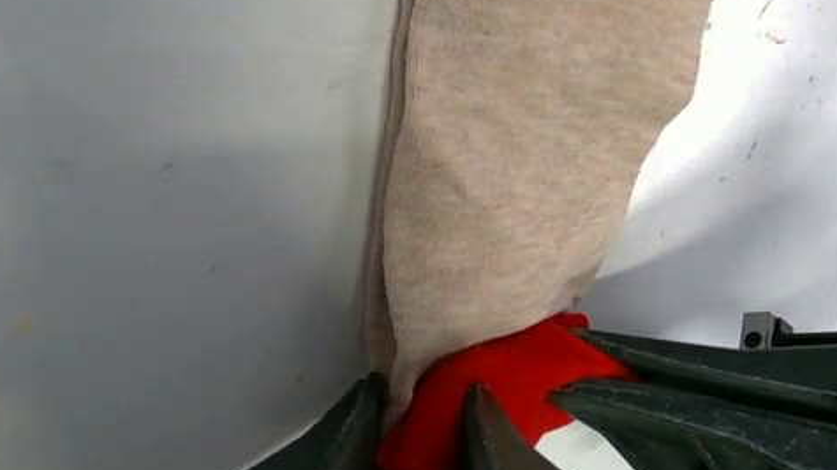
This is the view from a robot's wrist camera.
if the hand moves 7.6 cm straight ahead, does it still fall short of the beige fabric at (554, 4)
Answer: No.
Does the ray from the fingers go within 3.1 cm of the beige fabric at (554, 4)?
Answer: No.
